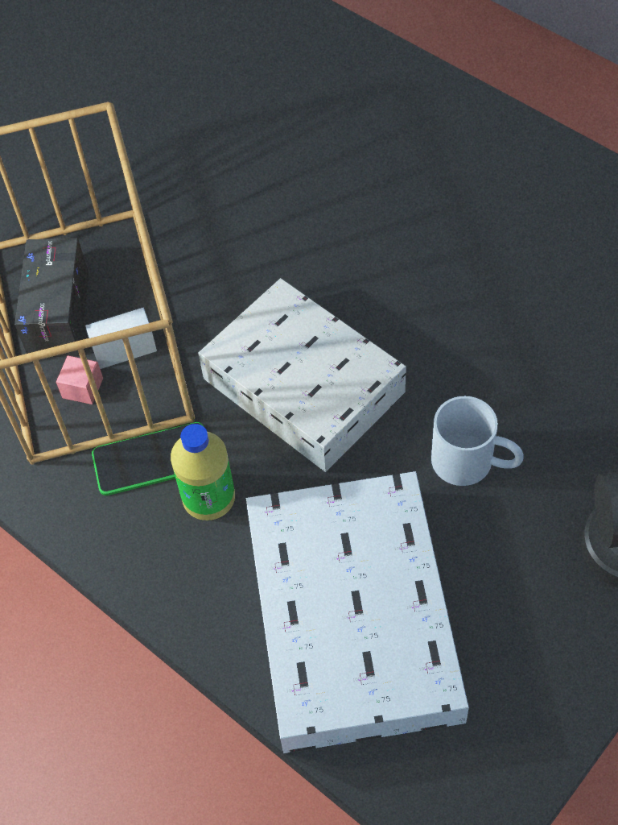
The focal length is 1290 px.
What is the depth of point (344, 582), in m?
1.439
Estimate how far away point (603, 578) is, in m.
1.473
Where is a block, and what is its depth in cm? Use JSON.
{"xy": [77, 380], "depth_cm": 161.0}
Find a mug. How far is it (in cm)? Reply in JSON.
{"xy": [467, 432], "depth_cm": 158.3}
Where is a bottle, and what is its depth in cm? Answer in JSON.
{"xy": [203, 473], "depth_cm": 145.7}
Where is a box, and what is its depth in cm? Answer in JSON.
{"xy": [354, 613], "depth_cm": 141.9}
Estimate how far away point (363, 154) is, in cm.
183.8
